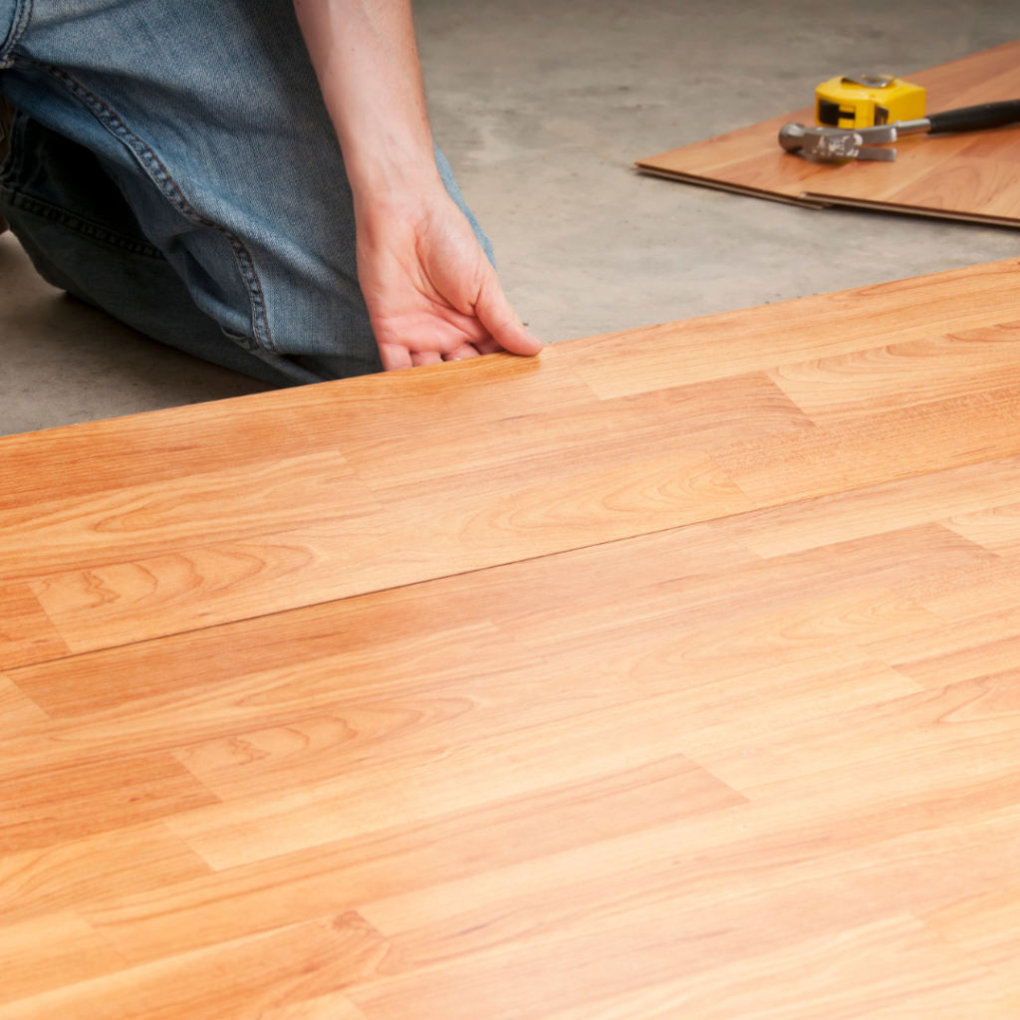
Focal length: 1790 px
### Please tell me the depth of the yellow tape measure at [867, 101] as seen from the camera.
Its depth is about 148.4 cm.

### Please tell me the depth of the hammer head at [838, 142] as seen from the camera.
Its depth is about 143.3 cm.

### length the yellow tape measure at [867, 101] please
I make the yellow tape measure at [867, 101] about 9.1 cm.

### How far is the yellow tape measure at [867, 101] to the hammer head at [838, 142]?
I get 7.6 cm.

